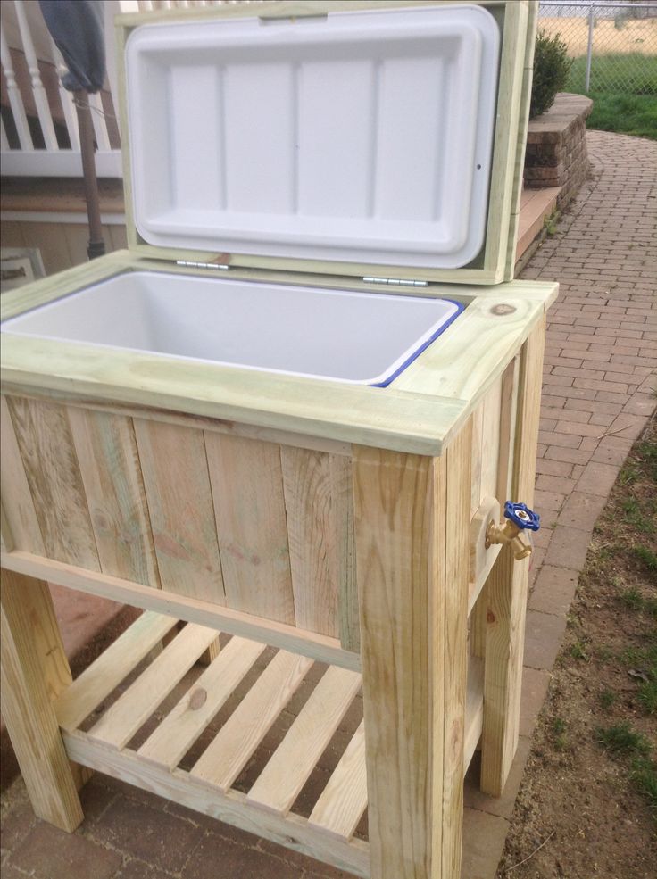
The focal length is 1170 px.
- Check whether the wood slat located at [252, 526] measures more than 0.053m from side to side.
- yes
- How far into the scene is the pressure treated lumber located at [510, 589], counting from the camera, in m?
- around 1.88m
- What is the maximum extent of the pressure treated lumber located at [510, 589], in m?
- around 0.78m
